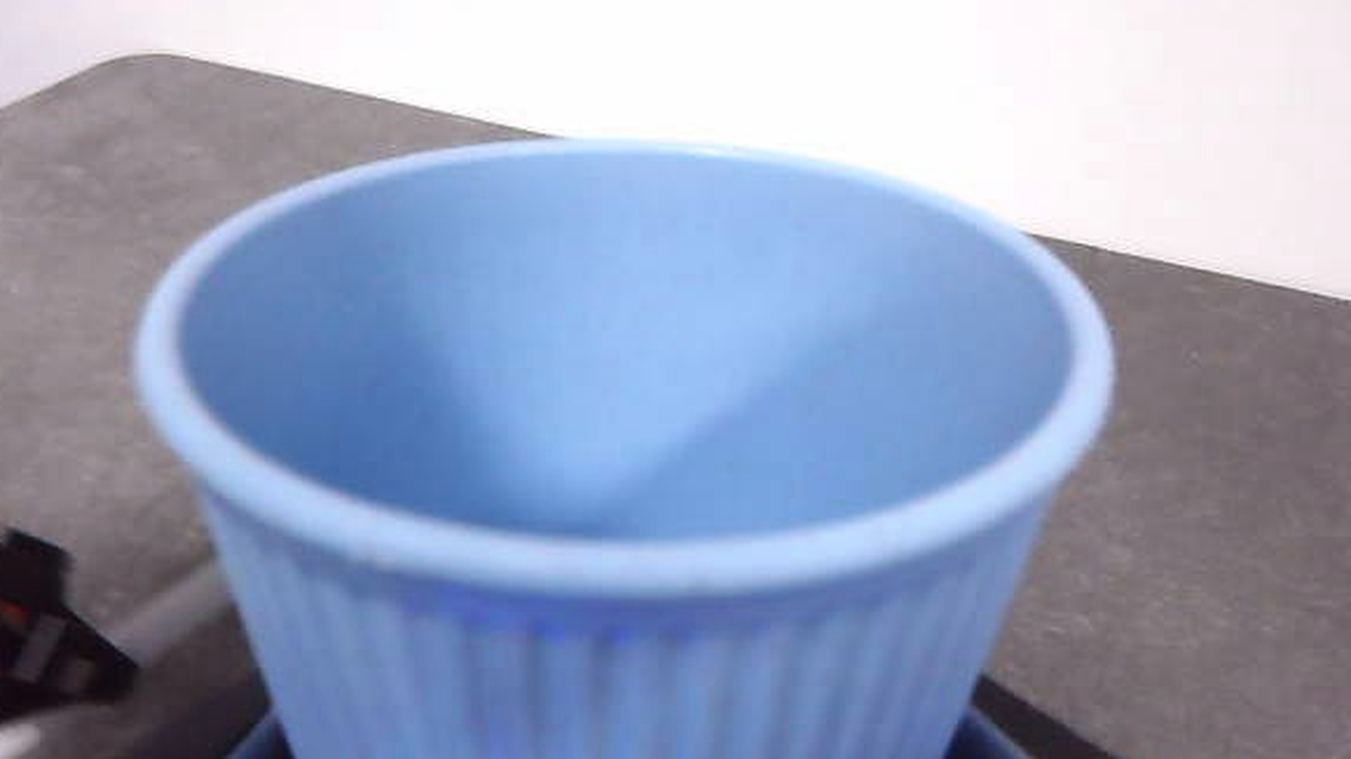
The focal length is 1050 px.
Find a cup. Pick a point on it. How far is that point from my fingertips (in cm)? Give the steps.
Where the fingertips would meet: pixel (619, 662), depth ≈ 13.4 cm
Cup: pixel (626, 467), depth ≈ 13.3 cm
Forward = object depth − fingertip depth = 13.3 − 13.4 = -0.1 cm
Right of the fingertips ≈ 0.1 cm
Down from the fingertips ≈ -2.5 cm
Straight-line distance = √(forward² + right² + down²) = √((-0.1)² + 0.1² + (-2.5)²) = 2.5 cm
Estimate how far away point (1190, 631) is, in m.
0.488
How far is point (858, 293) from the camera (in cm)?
11.0
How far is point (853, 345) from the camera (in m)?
0.112
